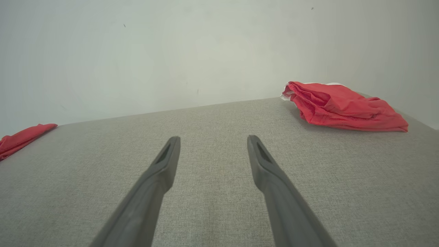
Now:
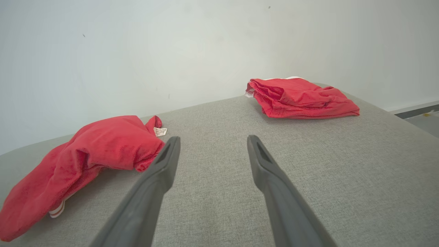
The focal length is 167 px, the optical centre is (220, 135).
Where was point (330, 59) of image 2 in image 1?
[371, 69]
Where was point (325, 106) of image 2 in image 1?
[372, 118]
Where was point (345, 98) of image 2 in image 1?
[393, 112]
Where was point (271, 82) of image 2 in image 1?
[312, 86]
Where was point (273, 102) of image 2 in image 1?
[316, 107]
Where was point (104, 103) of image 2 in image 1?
[136, 92]
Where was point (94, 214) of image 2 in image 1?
hidden
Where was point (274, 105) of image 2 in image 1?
[317, 112]
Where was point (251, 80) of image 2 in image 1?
[291, 82]
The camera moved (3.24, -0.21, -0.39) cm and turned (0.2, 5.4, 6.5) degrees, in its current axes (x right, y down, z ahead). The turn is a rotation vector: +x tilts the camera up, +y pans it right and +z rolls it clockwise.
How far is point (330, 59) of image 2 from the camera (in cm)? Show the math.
Match in image 1: (371, 69)
Lens distortion: too large to triangulate
Depth by eye ≈ 59.5 cm
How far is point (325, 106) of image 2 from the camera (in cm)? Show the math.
Match in image 1: (372, 118)
Lens distortion: too large to triangulate
Depth by eye ≈ 27.5 cm
